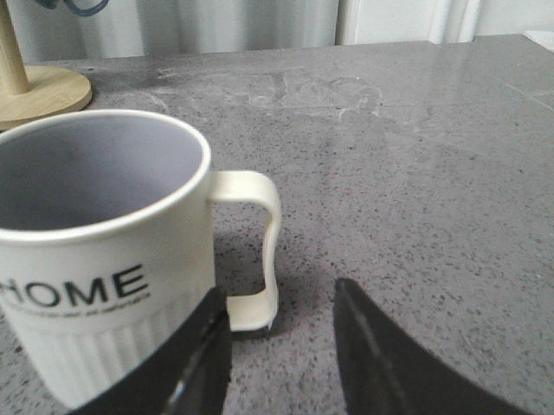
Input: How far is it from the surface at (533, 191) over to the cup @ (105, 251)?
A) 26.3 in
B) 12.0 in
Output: B
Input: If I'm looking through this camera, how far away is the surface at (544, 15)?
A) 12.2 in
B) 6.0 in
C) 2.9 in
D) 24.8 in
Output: D
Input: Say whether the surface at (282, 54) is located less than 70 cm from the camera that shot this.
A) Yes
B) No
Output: A
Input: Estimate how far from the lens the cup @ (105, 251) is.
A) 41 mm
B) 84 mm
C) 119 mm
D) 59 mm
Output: C
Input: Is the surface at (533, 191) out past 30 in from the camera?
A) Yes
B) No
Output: B
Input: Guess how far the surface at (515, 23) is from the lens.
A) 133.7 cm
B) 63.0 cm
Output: B
